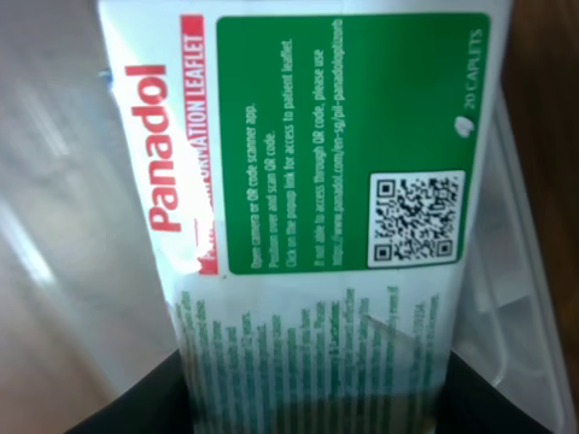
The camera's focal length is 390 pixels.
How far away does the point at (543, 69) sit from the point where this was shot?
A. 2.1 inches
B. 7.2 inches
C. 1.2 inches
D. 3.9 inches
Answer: B
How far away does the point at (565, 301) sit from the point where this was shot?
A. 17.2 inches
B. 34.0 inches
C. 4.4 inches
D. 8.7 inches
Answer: D
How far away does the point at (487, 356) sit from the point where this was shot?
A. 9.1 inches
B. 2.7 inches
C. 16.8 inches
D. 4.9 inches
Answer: A
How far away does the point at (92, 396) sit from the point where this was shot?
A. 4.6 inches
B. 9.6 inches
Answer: B
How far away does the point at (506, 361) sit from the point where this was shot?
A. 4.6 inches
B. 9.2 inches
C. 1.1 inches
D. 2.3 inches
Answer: B
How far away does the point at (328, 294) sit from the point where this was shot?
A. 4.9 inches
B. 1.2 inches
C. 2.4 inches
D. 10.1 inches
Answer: C
